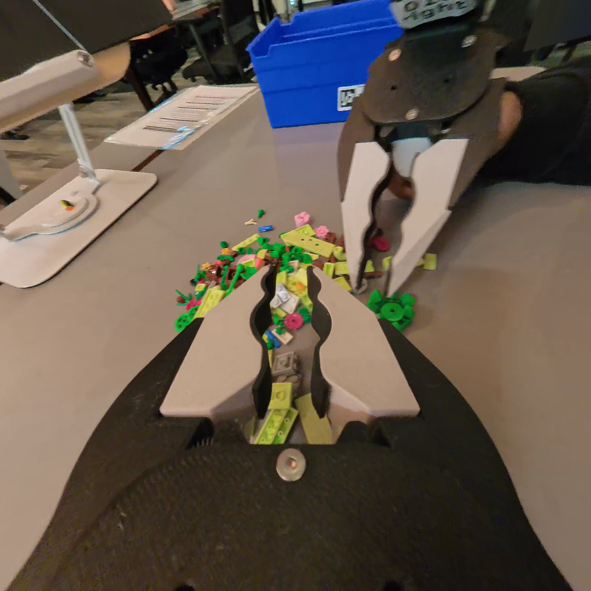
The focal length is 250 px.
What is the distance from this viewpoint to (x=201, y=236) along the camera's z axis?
285 mm

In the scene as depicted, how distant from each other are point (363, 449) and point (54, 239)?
430 mm

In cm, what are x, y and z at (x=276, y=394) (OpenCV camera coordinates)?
(-1.2, 6.5, 16.3)

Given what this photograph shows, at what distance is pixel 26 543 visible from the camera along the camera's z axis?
14.5cm

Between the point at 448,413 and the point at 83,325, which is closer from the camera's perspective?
the point at 448,413

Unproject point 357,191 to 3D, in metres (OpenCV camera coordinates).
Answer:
(0.043, -0.073, 0.174)

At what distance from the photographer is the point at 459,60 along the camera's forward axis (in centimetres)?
14.1

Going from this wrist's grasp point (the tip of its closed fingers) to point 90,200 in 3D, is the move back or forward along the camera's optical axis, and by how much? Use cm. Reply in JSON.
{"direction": "forward", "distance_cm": 20.0}

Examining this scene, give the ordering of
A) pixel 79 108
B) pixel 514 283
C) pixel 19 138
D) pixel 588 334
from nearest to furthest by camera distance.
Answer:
pixel 588 334 → pixel 514 283 → pixel 19 138 → pixel 79 108

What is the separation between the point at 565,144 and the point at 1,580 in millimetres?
516

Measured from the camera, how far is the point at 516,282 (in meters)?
0.197

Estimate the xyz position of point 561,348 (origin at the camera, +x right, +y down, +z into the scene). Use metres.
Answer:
(0.177, 0.035, 0.165)

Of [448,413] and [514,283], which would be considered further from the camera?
[514,283]

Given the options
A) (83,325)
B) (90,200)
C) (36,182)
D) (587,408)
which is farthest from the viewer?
(36,182)

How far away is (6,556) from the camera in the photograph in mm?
142

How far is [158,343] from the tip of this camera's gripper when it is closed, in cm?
14.1

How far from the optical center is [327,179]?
0.315 metres

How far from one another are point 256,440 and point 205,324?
0.099m

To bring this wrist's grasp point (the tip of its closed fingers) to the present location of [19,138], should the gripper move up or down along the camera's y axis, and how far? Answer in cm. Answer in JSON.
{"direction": "up", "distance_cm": 185.3}

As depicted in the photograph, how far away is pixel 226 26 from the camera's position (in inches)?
61.35

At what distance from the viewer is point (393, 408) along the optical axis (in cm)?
6.5

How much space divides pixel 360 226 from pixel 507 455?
15.9 cm

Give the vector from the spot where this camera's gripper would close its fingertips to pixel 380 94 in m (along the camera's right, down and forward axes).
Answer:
(0.055, -0.117, 0.010)

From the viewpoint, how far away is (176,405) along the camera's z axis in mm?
65

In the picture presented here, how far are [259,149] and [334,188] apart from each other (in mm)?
167

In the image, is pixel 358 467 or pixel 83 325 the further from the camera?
pixel 83 325

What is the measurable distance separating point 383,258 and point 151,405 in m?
0.214
